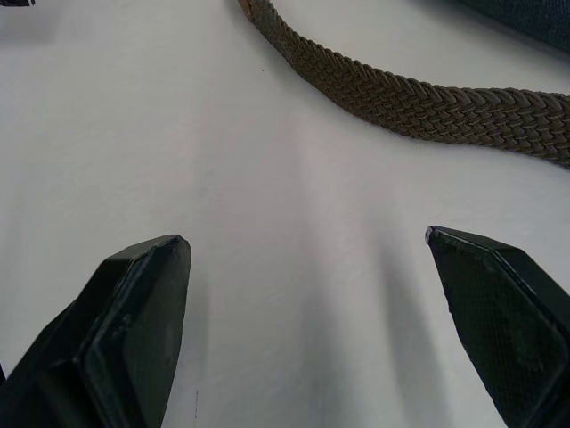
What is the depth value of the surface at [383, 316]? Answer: 5.0 inches
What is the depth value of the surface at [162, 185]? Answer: 6.6 inches
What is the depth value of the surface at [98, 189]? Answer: 6.6 inches
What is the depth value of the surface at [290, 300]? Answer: 5.3 inches
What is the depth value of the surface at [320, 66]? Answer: 6.4 inches
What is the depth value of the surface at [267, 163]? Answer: 6.5 inches
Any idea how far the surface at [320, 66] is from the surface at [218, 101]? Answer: 2.3 inches
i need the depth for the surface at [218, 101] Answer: 7.4 inches
